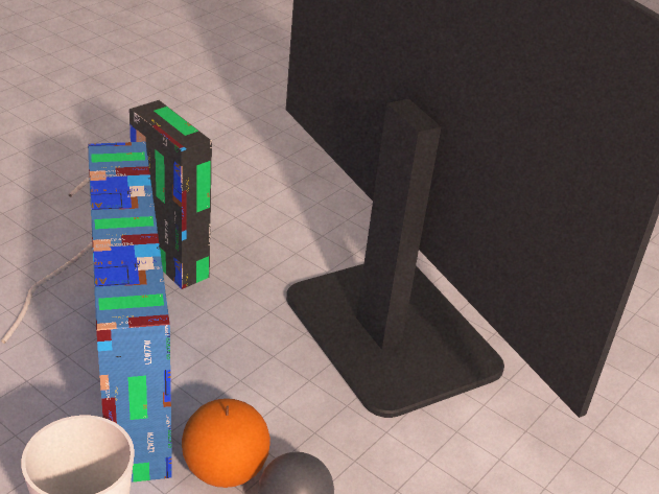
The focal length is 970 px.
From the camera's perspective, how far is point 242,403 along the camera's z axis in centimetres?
88.3

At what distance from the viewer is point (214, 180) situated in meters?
1.28

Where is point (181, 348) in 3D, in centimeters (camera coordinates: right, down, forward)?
(-15.7, 10.7, 102.9)

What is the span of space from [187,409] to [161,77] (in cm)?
68.8

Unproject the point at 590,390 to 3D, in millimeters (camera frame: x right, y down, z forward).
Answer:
(212, 116, 793)

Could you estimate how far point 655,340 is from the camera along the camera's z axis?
1.11 meters

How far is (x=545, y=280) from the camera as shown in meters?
0.81

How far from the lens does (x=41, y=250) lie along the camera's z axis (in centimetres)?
113.7

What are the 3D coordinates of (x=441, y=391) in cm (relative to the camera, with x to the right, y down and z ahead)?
(11.5, 14.8, 99.9)

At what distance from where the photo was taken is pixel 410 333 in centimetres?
106.5

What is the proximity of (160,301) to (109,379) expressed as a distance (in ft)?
0.25

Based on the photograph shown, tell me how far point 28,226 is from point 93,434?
0.44 metres

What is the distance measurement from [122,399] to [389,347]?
329 millimetres

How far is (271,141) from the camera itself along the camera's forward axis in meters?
1.37

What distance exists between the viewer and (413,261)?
38.56 inches

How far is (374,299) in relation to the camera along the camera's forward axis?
1.03 m

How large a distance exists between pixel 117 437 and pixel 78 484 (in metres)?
0.07
